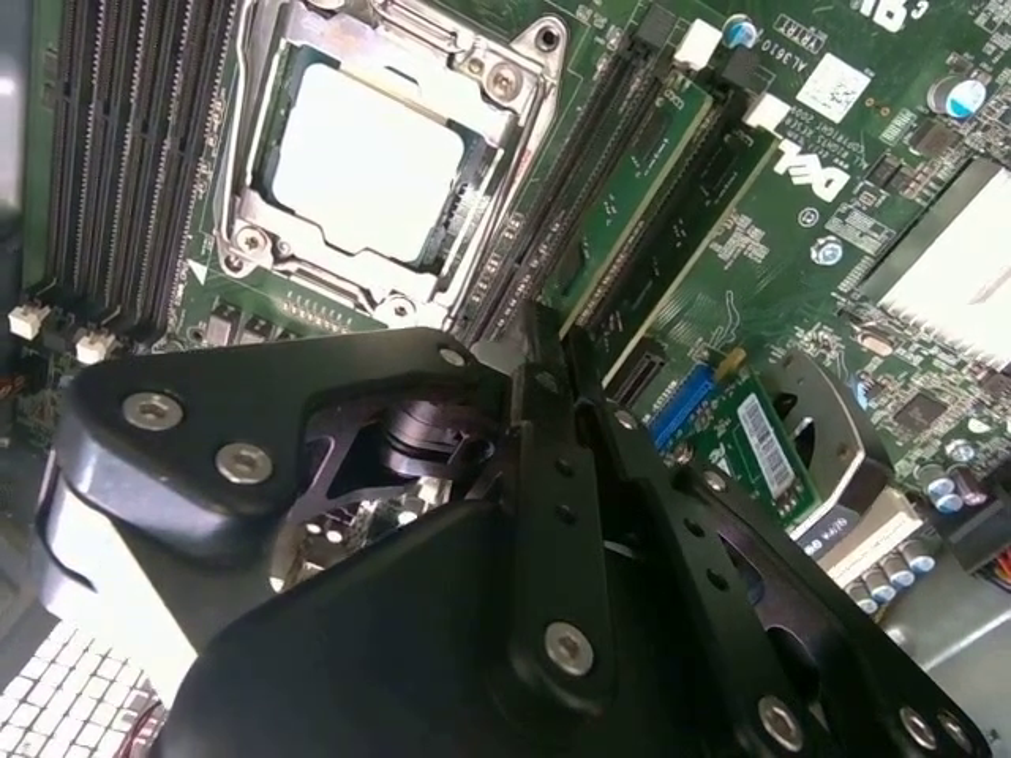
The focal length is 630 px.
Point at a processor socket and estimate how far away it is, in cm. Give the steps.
Position in the image: (387, 135)
Edge pixels: (230, 143), (523, 177)
Apparent size = √((523 - 230)² + (177 - 143)²) = 295 px
Actual size ≈ 7.9 cm
Distance = focal length × actual size / apparent size = 630 × 7.9 / 295 = 16.9 cm
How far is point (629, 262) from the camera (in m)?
0.173
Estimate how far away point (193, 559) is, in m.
0.070
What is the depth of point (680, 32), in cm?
13.2
